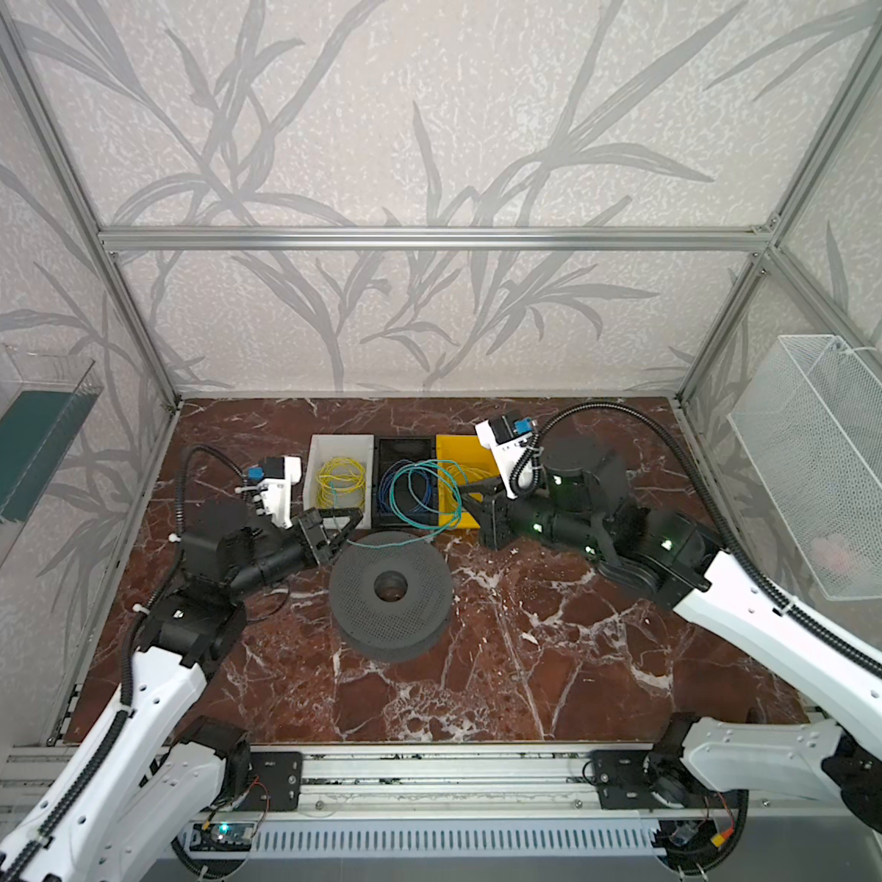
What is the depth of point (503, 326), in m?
1.15
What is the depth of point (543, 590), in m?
0.94
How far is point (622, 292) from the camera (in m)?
1.09
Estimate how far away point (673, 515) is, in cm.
49.3
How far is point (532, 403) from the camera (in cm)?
123.4
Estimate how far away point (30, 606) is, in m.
0.82
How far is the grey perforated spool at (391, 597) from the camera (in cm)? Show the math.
Endpoints: (330, 597), (452, 597)
Real size ≈ 19.5 cm
Size in the image = 452 - 330 = 122 px
Focal length ≈ 540 px
Distance from the camera = focal length × real size / size in the image = 540 × 19.5 / 122 = 86.3 cm
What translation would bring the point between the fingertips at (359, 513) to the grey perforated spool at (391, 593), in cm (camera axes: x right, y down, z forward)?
3.7, 16.5, 21.2
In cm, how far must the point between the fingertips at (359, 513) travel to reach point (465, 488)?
15.0
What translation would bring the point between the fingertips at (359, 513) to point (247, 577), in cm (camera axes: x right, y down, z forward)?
-11.4, 5.6, -11.7
